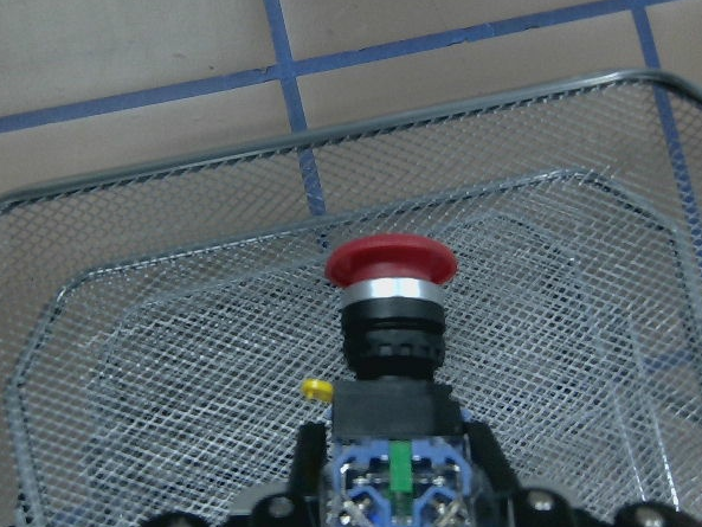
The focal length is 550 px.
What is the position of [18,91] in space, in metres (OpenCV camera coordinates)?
(-0.204, -0.106, 0.335)

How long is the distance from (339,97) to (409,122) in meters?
0.164

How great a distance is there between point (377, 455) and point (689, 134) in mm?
336

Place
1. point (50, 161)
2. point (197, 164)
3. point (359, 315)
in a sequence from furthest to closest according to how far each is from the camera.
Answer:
point (50, 161)
point (197, 164)
point (359, 315)

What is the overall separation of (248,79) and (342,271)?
0.731ft

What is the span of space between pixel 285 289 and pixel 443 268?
7.02 inches

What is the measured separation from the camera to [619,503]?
31.0 cm

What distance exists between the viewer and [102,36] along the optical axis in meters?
0.340

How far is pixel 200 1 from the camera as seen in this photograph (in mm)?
345

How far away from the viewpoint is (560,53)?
0.355m

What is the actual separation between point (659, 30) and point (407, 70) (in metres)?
0.174

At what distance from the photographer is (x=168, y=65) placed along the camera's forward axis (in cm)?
34.1

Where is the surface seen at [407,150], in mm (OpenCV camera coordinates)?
(36, -71, 345)

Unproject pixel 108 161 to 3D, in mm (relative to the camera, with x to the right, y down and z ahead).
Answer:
(-149, -62, 335)

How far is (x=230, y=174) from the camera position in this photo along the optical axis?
33.9cm

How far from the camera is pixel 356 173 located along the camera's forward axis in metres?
0.343

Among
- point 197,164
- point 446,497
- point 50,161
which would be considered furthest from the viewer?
point 50,161

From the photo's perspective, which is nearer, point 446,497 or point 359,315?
point 446,497

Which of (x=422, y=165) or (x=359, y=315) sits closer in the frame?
(x=359, y=315)

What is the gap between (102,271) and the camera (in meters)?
0.330

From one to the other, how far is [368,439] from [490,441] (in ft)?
0.109

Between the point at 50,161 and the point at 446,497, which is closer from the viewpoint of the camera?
the point at 446,497

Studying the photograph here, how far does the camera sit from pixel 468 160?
1.138ft
